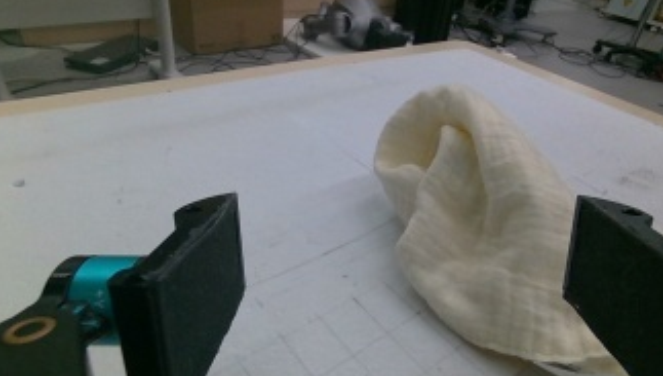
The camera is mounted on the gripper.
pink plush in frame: no
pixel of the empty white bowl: not found
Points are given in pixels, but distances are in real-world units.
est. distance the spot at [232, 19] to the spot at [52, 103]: 2.11 m
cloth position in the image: [479, 208]
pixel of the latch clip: not in this picture
